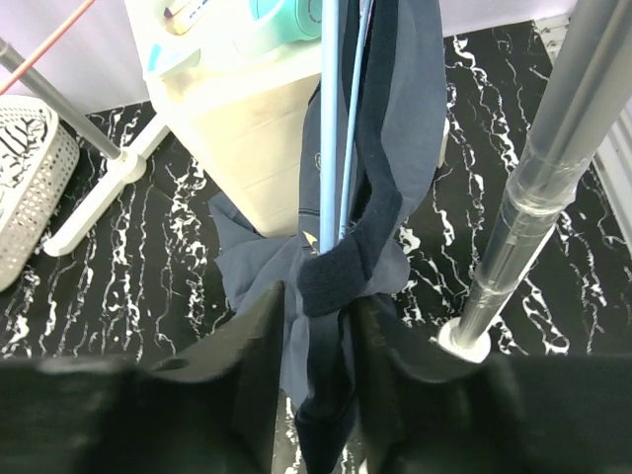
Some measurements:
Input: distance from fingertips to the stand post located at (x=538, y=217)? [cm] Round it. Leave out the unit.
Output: 9
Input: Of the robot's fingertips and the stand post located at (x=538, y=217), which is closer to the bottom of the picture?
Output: the robot's fingertips
